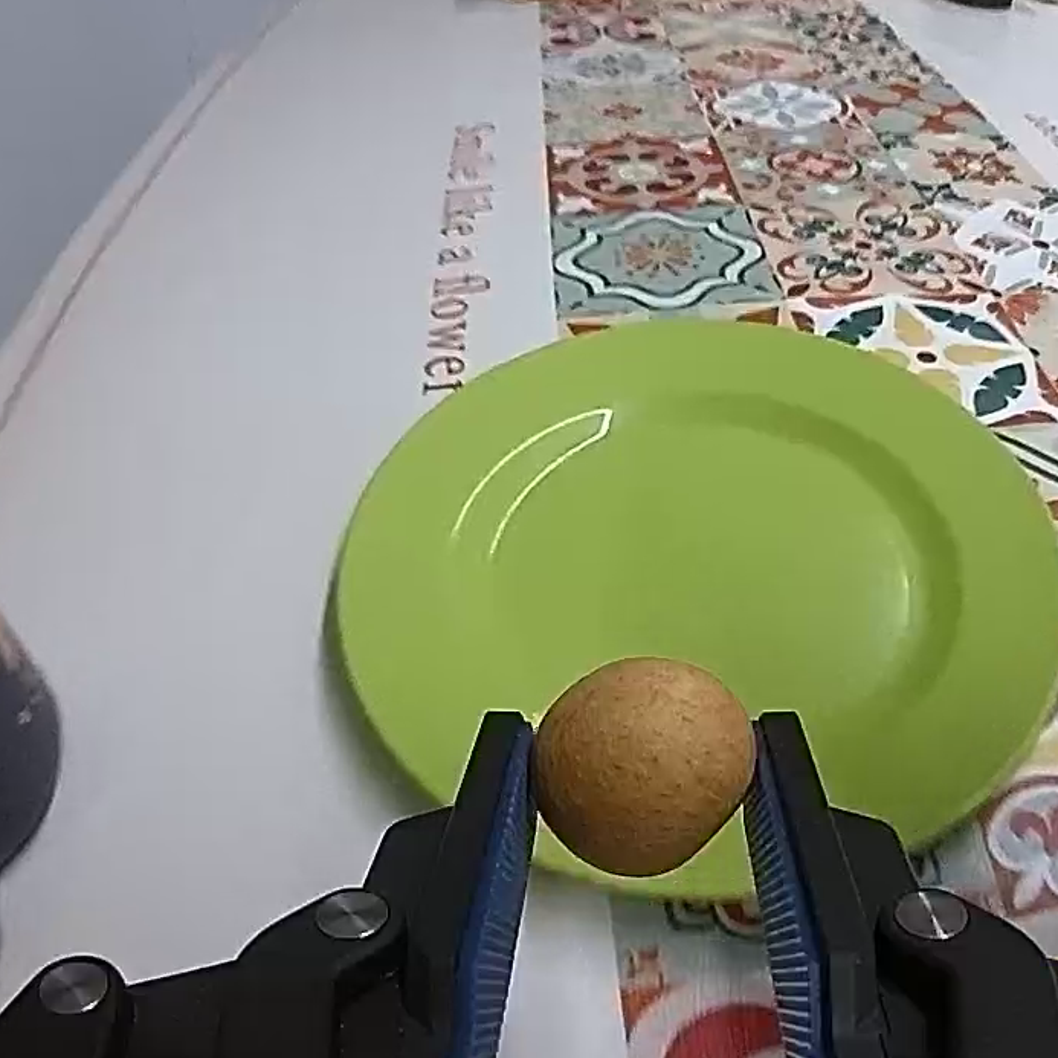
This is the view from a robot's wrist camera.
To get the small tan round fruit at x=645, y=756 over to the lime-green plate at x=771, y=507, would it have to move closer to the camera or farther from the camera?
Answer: farther
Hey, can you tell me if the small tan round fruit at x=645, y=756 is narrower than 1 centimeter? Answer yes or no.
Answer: no
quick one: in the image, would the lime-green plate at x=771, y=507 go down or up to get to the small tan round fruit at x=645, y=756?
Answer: down
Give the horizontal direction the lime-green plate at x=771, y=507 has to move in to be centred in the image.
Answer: left
